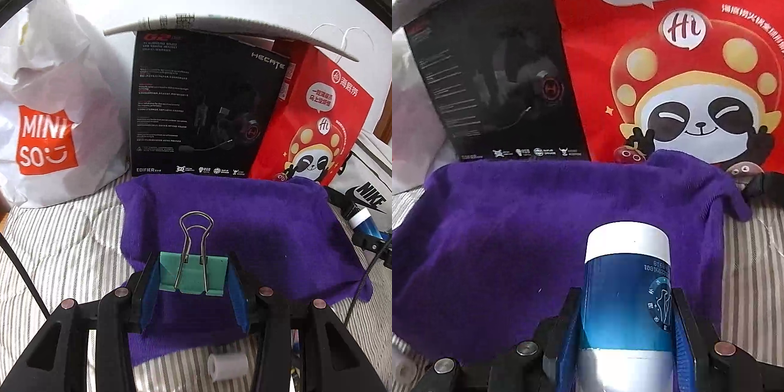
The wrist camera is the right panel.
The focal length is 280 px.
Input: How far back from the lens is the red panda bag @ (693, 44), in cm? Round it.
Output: 18 cm
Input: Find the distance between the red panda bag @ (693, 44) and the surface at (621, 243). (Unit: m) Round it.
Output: 0.17 m
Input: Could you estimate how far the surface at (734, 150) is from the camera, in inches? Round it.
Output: 9 in
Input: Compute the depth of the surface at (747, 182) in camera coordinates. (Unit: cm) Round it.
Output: 24 cm
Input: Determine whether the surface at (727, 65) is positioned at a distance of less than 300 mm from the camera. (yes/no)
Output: yes
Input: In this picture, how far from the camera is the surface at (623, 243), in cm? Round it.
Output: 10 cm
